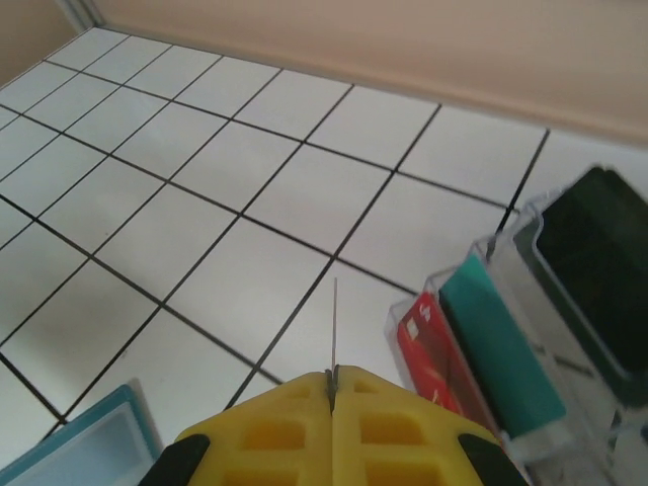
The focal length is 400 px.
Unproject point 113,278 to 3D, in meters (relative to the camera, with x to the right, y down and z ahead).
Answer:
(-0.178, 0.027, 0.337)

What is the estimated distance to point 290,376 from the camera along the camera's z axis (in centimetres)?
26.4

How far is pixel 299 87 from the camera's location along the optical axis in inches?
17.57

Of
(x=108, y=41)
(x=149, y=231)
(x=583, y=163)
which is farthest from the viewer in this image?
(x=108, y=41)

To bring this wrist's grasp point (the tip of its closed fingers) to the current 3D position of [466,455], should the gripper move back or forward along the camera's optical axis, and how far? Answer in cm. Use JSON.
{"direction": "back", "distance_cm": 3.6}

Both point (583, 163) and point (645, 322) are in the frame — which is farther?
point (583, 163)

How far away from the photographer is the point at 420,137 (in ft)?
1.209

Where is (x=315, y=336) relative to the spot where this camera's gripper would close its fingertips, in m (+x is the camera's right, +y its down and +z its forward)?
(-0.008, 0.027, 0.183)

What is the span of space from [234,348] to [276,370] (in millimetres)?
36

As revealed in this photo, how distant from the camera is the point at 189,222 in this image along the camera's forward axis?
35.9 centimetres

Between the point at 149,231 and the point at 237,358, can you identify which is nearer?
the point at 237,358

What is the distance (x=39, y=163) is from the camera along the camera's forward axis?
45.5 centimetres

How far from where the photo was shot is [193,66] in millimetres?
515

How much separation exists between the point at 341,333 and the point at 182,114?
0.330m

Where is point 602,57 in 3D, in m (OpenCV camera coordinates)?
(0.218, -0.148, 0.309)

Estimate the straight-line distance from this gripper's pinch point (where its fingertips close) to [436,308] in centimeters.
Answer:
14.0

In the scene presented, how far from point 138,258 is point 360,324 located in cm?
20.4

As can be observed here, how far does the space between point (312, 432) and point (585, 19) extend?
0.368m

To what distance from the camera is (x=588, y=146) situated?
328 millimetres

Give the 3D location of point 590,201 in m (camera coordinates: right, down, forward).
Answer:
(0.120, -0.020, 0.178)

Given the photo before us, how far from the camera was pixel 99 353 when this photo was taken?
29.9 centimetres

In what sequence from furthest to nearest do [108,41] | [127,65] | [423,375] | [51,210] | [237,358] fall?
[108,41], [127,65], [51,210], [237,358], [423,375]

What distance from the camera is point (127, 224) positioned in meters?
0.372

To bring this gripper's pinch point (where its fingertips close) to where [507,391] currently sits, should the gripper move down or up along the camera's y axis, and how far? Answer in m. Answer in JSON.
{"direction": "down", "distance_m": 0.033}

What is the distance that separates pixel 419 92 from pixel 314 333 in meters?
0.271

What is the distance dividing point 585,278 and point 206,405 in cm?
23.1

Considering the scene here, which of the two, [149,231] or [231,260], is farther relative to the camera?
[149,231]
